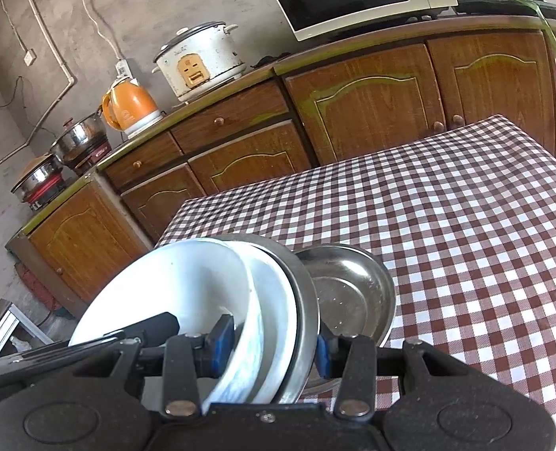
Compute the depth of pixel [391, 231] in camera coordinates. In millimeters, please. around 409 mm
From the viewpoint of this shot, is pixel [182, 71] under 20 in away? nope
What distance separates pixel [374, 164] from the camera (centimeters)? around 57.0 cm
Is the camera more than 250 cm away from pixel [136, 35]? nope
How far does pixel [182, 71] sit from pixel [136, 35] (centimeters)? around 61.6 cm
